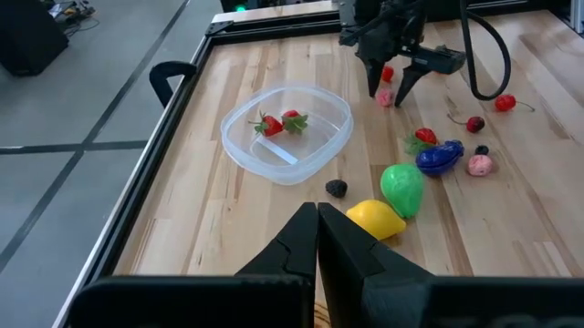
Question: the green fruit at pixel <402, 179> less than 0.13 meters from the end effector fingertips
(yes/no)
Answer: No.

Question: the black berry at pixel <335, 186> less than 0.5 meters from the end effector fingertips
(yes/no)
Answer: Yes.

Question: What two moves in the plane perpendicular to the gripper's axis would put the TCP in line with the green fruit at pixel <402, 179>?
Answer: Right 0.111 meters, down 0.070 meters.

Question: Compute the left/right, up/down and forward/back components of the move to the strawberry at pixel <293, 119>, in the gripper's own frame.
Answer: Left 0.013 meters, down 0.035 meters, forward 0.375 meters.

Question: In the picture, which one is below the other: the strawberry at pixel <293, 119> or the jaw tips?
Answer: The jaw tips.

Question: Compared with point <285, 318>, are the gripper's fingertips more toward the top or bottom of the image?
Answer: Top.

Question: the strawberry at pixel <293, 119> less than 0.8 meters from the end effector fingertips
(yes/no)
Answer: Yes.

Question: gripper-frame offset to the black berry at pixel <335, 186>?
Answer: Right 0.042 meters, down 0.098 meters, forward 0.255 meters.

